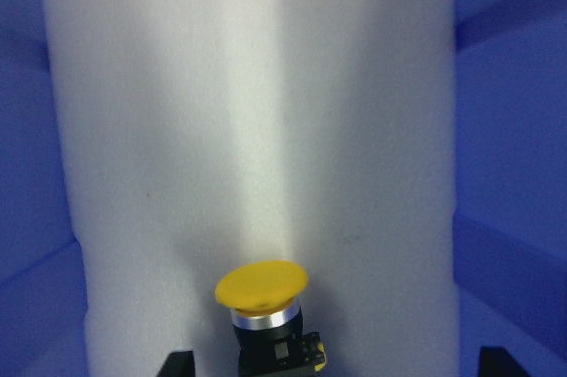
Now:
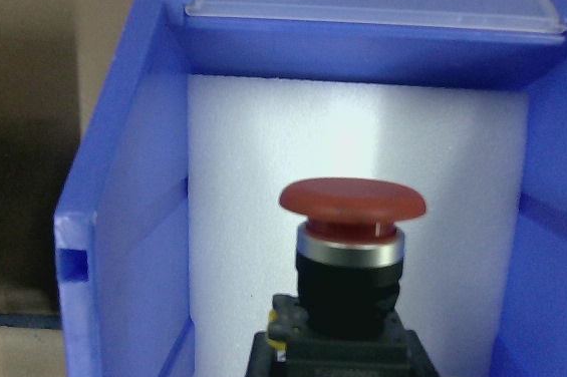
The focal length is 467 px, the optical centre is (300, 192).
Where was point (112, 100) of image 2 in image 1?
out of view
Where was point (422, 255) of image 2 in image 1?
[353, 118]
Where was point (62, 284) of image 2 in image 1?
out of view
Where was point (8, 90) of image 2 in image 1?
out of view
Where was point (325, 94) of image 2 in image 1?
out of view
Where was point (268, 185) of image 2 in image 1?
[151, 47]
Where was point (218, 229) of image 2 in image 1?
[94, 109]
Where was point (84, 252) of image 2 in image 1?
out of view
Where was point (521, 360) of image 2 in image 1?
[486, 221]
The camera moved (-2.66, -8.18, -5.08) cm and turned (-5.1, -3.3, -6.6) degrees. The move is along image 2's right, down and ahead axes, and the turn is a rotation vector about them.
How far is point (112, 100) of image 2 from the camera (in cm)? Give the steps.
Same point in image 1: out of view, so can't triangulate
Depth by eye ≈ 16.1 cm
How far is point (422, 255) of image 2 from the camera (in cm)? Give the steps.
Same point in image 1: (353, 118)
Lens distortion: small
Without the rotation = (353, 118) rotated by (5.1, 3.3, 6.6) degrees = (392, 82)
Shift in y = 82 - 255 = -173 px
Pixels from centre = 82 - 192 = -110 px
Depth = (focal length · move down - pixels from centre · move ahead) / shift = (467 · (-8.18) - (-110) · (-5.08)) / (-173) = (-3820.06 - 558.8) / (-173) = -4378.86 / (-173) = 25.3 cm
